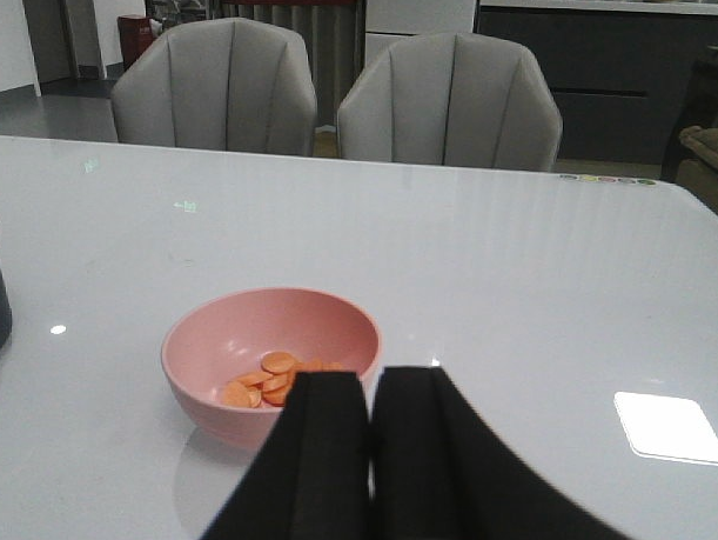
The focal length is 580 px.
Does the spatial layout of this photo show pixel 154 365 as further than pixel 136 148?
No

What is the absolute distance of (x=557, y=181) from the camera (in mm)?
861

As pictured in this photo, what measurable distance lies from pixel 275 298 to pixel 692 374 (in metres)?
0.323

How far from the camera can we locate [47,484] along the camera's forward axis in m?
0.331

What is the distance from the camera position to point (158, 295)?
0.523m

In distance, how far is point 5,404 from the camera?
1.274 feet

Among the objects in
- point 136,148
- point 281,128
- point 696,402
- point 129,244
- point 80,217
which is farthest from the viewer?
point 281,128

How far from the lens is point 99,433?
1.210ft

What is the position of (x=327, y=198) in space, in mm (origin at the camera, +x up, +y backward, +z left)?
(96, -769, 42)

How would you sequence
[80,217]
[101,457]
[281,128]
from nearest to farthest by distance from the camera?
[101,457]
[80,217]
[281,128]

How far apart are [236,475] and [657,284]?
0.451m

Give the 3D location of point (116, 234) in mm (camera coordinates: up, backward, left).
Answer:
(39, -639, 267)

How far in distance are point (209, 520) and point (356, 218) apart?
0.448 metres

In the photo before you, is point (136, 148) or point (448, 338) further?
point (136, 148)

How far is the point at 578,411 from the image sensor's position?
0.406 metres

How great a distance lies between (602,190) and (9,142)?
92.9 cm

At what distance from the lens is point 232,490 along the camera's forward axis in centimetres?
33.3

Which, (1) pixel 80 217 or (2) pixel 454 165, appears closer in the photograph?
(1) pixel 80 217

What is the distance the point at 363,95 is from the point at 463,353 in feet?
2.951

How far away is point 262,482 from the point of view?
8.0 cm

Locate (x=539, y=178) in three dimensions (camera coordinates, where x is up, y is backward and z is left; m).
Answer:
(0.138, -0.870, -0.272)

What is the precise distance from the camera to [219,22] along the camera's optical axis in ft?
4.520

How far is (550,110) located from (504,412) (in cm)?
92.6
